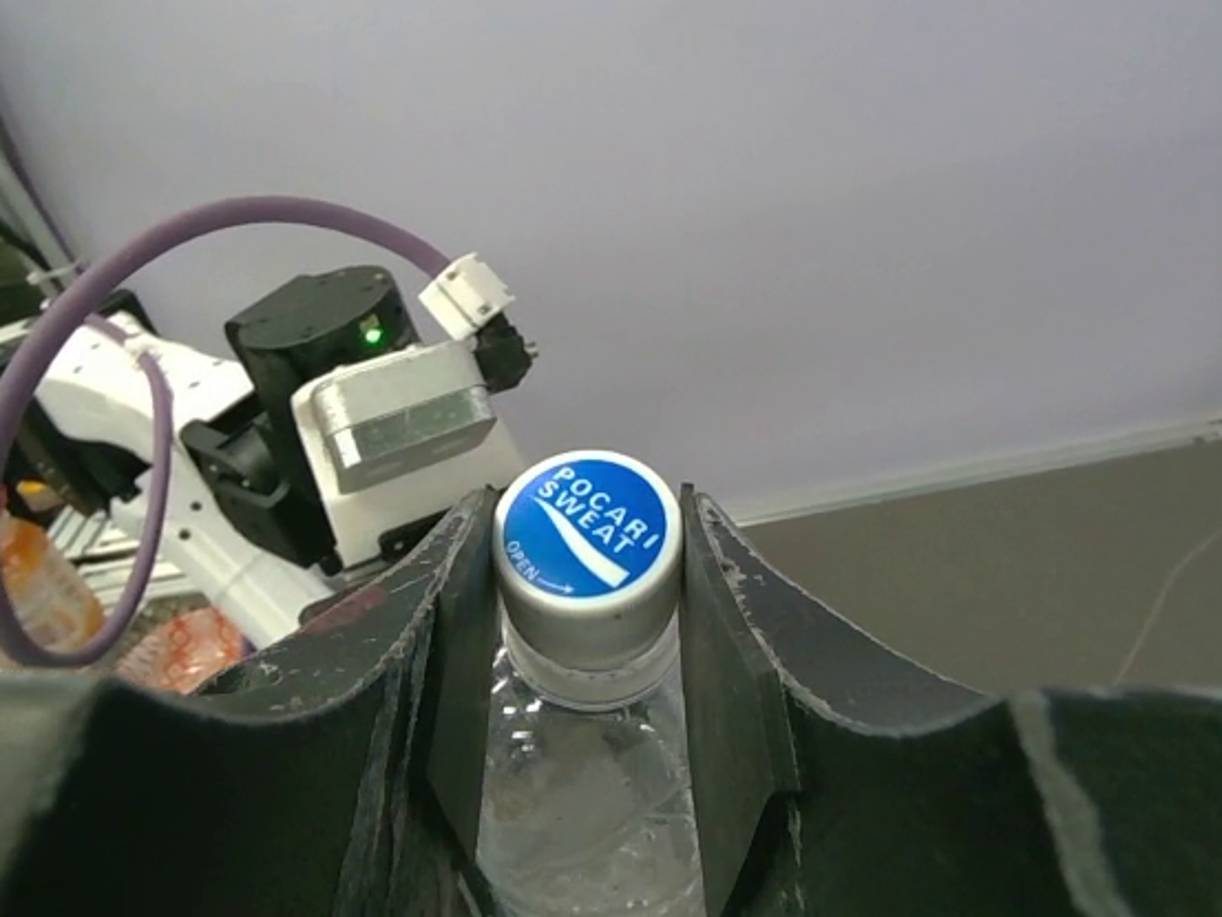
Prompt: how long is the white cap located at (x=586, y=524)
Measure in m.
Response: About 0.042 metres

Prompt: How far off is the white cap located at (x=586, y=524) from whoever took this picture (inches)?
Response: About 5.1 inches

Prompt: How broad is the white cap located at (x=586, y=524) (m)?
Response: About 0.026 metres

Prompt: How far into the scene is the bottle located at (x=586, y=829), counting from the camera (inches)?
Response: About 6.3 inches

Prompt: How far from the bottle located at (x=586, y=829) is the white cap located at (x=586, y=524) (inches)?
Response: About 2.7 inches

